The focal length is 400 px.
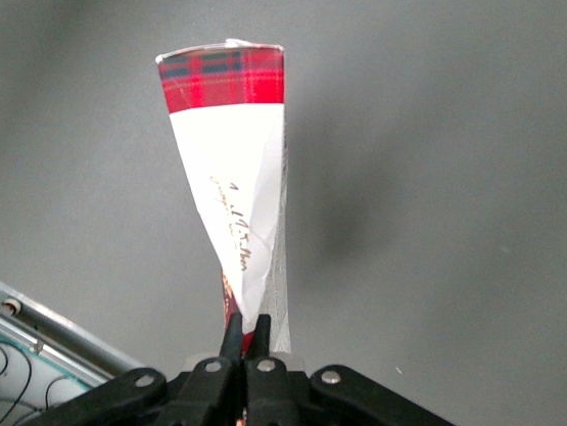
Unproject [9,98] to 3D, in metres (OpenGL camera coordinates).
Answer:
(-0.296, 0.124, -0.417)

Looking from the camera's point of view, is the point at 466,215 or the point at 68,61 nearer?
the point at 68,61

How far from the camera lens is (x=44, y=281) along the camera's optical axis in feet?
1.530

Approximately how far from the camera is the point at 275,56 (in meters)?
0.145

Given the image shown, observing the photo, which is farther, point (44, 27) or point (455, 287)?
point (455, 287)

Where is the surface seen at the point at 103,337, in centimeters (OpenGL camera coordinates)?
(-22.2, -15.4, -48.7)

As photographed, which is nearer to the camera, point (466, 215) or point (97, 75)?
point (97, 75)

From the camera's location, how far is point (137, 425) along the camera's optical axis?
0.350 ft

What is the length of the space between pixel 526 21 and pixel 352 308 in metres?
0.373

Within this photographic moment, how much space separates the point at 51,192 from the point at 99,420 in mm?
418

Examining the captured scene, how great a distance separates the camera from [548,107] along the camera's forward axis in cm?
44.5

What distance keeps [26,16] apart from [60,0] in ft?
0.133

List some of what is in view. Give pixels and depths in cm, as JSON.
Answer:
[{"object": "red cookie box", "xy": [238, 158], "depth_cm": 14.8}]

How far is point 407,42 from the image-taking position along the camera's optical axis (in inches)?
16.61

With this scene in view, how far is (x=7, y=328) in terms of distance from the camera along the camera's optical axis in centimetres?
47.7

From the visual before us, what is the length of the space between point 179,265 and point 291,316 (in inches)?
5.91

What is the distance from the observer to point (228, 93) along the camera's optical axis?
147 millimetres

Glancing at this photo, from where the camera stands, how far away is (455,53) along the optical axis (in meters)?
0.427
